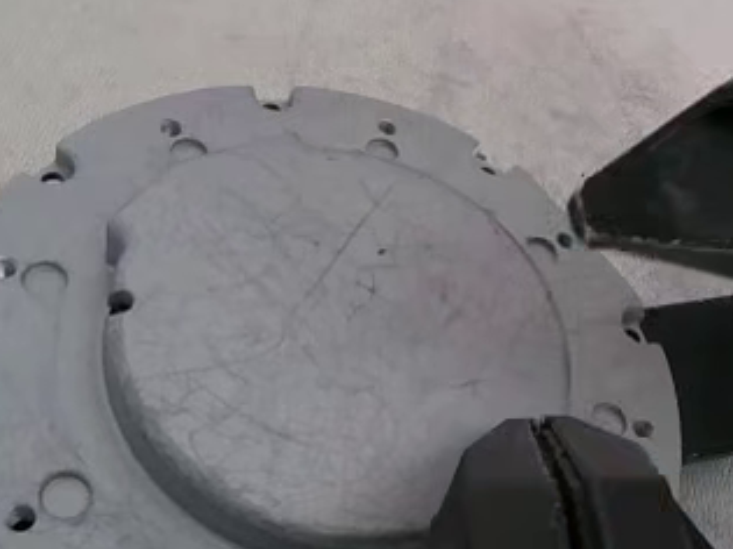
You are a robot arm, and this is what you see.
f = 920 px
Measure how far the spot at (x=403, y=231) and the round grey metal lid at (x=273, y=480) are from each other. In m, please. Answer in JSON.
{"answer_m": 0.039}

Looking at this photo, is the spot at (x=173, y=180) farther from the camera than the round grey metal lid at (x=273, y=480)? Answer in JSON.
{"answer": true}

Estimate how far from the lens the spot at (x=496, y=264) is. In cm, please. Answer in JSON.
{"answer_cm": 11.8}

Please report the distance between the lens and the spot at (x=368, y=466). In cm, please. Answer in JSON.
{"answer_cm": 9.7}

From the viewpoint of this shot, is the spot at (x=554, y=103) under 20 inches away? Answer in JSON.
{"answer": true}

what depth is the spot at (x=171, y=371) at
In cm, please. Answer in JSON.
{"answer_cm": 9.7}

